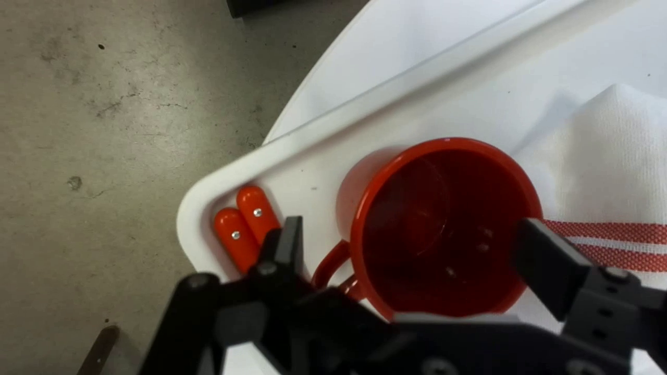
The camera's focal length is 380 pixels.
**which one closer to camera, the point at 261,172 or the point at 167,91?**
point at 261,172

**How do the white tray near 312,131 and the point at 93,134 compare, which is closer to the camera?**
white tray near 312,131

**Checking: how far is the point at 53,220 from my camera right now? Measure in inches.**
38.0

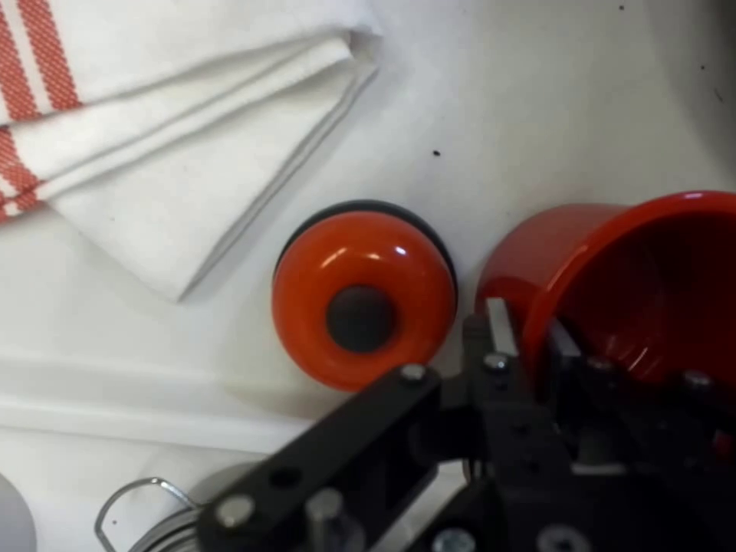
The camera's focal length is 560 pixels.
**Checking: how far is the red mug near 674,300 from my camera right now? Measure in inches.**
8.2

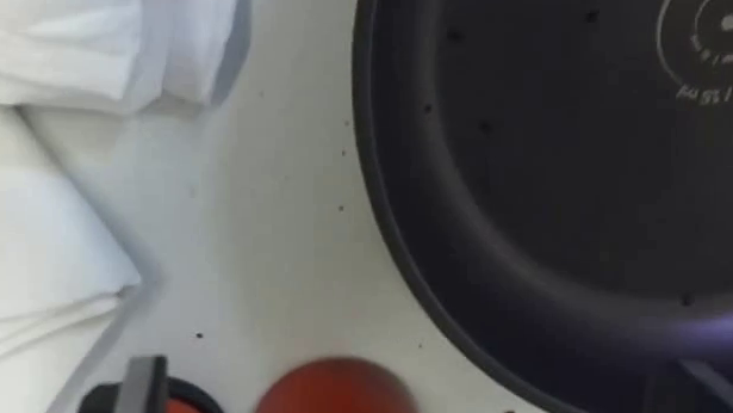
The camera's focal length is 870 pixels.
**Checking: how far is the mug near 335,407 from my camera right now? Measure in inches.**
14.0

